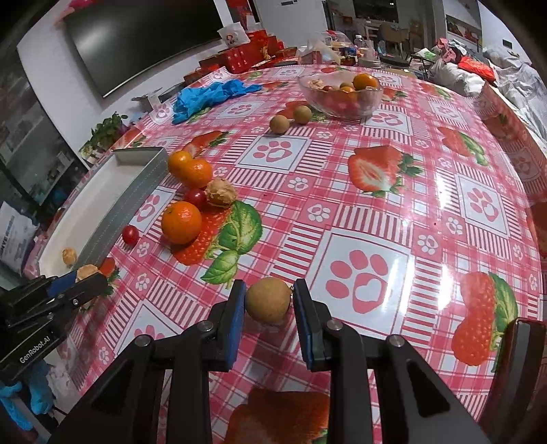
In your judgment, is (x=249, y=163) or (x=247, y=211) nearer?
(x=247, y=211)

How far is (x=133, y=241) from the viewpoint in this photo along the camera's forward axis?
0.20 metres

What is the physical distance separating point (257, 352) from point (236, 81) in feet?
1.74

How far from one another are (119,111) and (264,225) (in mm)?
2018

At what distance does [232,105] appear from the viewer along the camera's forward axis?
0.36m

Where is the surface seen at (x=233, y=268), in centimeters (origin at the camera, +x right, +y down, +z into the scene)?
(-2.7, 2.8, 16.0)

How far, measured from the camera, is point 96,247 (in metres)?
0.19

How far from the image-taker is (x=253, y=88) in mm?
394

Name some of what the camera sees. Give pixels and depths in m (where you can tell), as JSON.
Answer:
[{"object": "round brown fruit", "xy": [268, 299], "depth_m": 0.106}, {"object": "glass bowl", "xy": [342, 94]}]

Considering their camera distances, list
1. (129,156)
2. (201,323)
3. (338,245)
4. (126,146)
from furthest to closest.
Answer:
(126,146) > (129,156) > (338,245) > (201,323)

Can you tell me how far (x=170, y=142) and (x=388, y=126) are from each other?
14.25 inches

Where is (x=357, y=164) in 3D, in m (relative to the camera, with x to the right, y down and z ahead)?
(0.092, -0.071, 0.193)

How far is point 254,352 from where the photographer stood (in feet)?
0.40

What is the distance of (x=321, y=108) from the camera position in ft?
0.81

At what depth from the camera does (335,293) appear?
0.432 feet

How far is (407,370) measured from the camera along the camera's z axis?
0.05 meters

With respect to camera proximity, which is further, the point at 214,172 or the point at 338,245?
the point at 214,172

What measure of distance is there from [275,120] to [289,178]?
9.7 centimetres
